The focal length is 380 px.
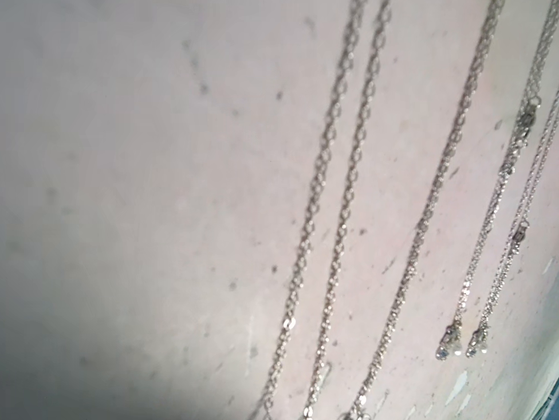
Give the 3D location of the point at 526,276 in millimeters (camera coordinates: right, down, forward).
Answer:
(136, 35, 206)

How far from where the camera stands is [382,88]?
77 millimetres

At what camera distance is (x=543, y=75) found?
0.126 meters

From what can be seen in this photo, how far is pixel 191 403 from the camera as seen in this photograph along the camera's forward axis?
0.067m

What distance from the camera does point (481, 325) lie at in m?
0.177

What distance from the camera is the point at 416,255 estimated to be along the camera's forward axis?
0.350 feet

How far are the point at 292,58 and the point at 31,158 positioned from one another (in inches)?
1.46

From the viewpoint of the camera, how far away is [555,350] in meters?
0.433

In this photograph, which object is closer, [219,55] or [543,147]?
[219,55]

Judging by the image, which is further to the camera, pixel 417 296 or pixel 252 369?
pixel 417 296

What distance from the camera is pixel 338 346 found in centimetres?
9.6

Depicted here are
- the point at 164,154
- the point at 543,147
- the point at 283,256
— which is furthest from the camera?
the point at 543,147

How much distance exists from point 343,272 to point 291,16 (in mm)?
49

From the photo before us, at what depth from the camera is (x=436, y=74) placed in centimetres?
8.7

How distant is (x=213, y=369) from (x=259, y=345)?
0.035ft

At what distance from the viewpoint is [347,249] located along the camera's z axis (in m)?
0.085

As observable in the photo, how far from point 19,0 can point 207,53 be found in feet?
0.064

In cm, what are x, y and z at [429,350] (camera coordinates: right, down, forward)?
(5.9, 5.2, 14.3)

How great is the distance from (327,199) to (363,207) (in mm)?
13

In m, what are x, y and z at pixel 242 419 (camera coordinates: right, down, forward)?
(-0.008, 0.043, 0.078)

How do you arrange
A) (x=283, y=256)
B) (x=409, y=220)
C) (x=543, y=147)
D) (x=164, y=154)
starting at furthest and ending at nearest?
(x=543, y=147)
(x=409, y=220)
(x=283, y=256)
(x=164, y=154)

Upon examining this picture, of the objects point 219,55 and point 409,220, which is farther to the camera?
point 409,220

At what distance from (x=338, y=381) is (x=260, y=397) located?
3.0cm
